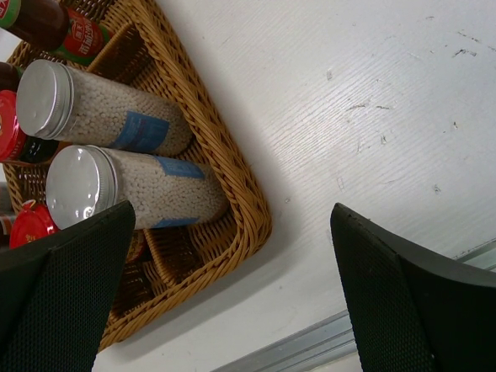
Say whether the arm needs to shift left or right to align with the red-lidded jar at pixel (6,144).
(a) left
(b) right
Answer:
a
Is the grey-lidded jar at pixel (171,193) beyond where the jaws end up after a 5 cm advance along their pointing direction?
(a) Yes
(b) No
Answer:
a
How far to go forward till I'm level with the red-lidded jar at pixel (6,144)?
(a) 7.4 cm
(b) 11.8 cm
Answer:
b
